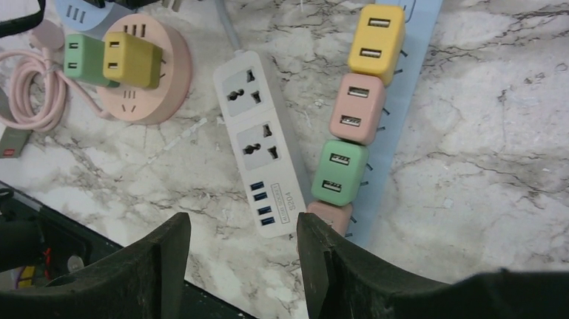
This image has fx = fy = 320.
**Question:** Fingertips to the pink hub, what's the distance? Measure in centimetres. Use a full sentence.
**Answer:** From the fingertips, the distance to the pink hub comes to 21.1cm.

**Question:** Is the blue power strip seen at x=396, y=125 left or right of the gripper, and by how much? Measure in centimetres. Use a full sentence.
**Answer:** For the fingers to line up with the blue power strip seen at x=396, y=125, the hand should shift 10.6cm right.

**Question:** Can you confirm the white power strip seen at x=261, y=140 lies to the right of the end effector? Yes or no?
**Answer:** yes

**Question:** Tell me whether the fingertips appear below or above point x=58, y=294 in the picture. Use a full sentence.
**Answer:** The fingertips appear above point x=58, y=294 in the picture.

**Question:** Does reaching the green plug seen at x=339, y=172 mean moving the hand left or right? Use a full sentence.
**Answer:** To reach the green plug seen at x=339, y=172, the hand has to go right.

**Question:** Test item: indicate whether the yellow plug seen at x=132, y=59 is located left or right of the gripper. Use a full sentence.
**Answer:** To reach the yellow plug seen at x=132, y=59, the hand has to go left.

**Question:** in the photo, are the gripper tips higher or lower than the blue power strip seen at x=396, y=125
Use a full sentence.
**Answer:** The gripper tips are lower in the photo.

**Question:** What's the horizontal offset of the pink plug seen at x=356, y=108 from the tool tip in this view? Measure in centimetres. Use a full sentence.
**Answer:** The horizontal offset in the image from the tool tip to the pink plug seen at x=356, y=108 is 6.7cm right.

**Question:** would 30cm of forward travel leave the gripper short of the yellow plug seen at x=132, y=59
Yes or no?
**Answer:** no

